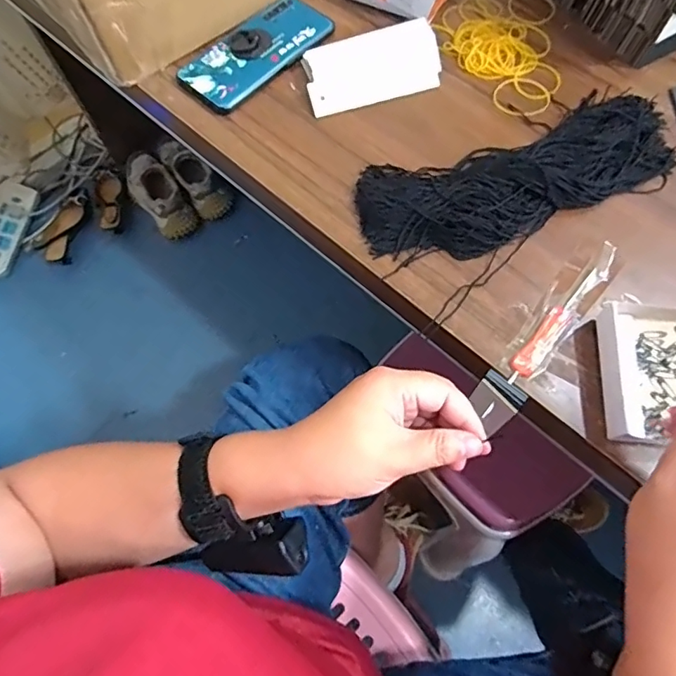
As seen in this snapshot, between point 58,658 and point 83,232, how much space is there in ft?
4.053

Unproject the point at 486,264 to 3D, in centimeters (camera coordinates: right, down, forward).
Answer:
(12.2, -6.1, 41.3)

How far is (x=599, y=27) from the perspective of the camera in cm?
50.1

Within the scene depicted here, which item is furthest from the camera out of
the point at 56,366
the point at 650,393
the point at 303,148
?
the point at 56,366

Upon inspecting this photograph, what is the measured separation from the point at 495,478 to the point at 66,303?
106.6 cm

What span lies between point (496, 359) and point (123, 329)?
1.048 m

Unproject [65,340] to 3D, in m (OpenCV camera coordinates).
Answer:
(-0.638, 0.003, 1.198)

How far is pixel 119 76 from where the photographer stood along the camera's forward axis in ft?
1.538

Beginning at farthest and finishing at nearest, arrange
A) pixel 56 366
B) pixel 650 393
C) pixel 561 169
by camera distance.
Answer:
1. pixel 56 366
2. pixel 561 169
3. pixel 650 393

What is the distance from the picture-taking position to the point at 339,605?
0.615m

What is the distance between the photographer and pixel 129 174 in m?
1.306

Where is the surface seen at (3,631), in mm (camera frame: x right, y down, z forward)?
(-130, 113, 207)

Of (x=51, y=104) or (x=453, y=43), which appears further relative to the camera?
(x=51, y=104)

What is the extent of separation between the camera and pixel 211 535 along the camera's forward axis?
1.041ft

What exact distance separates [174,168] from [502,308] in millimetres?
1082

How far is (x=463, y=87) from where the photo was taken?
0.482 meters

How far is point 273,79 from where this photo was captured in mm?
488

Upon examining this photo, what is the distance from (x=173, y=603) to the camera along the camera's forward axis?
0.260 meters

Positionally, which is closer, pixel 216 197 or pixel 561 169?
pixel 561 169

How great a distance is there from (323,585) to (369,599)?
11.3 centimetres

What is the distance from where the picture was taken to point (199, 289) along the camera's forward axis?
4.072ft

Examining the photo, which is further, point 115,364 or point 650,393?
point 115,364

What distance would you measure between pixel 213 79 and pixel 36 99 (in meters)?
0.972
